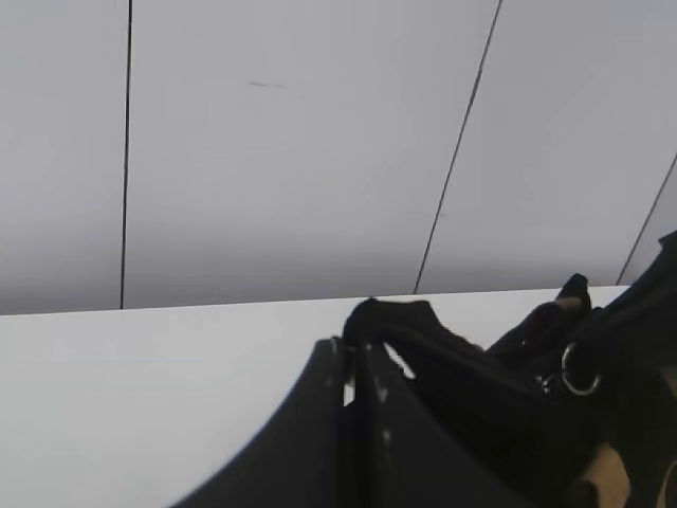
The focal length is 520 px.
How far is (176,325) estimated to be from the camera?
21.31 inches

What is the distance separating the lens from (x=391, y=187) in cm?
66.8

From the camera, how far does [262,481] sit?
0.215 ft

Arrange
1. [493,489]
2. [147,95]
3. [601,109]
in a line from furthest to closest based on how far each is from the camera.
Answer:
[601,109] → [147,95] → [493,489]

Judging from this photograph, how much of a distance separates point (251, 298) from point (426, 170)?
28.3cm

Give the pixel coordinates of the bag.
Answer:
[407,319]

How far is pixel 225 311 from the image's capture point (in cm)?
57.6

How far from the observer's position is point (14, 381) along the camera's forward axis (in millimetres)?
436

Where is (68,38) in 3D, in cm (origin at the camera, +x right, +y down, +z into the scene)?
(-24.7, -18.0, 47.2)

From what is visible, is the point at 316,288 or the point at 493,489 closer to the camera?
the point at 493,489

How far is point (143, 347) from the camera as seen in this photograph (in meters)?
0.503

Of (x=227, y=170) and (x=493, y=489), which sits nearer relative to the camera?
(x=493, y=489)

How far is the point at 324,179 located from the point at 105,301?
29.4cm

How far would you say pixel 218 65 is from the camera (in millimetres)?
536

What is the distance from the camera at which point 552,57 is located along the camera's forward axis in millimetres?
649

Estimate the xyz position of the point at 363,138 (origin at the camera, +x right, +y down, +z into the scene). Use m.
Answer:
(0.025, -0.120, 0.623)

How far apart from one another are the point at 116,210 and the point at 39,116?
118mm

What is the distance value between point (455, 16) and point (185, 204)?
37.2cm
